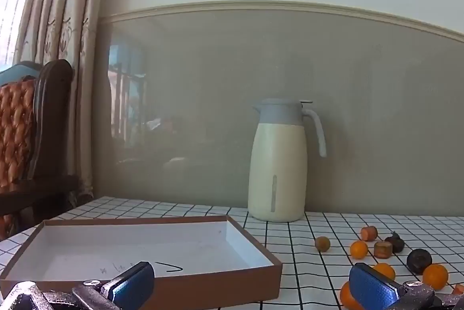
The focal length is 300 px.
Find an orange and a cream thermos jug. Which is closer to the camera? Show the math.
Orange: at (435, 275), depth ≈ 34.8 cm
Cream thermos jug: at (278, 157), depth ≈ 63.8 cm
Depths: 34.8 < 63.8
Closer: orange
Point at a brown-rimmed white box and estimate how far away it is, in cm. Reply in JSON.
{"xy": [207, 263], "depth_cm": 43.4}
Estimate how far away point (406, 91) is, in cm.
71.8
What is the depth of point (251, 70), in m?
0.743
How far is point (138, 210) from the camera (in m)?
0.696
